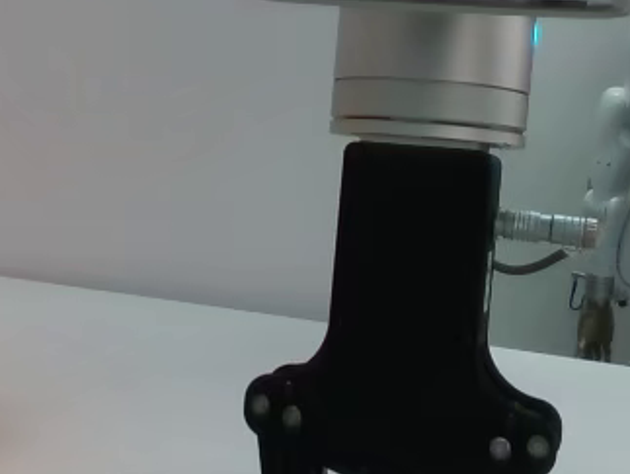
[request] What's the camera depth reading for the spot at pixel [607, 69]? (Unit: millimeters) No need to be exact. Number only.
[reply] 2495
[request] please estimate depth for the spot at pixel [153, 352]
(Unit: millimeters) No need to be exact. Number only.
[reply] 681
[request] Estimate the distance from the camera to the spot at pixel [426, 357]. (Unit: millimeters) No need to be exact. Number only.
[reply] 275
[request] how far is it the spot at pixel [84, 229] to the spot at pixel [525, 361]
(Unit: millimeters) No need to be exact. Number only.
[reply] 309
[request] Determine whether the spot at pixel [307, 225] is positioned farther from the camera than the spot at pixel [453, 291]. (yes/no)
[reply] yes
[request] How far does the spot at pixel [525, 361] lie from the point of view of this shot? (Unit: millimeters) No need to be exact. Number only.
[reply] 737
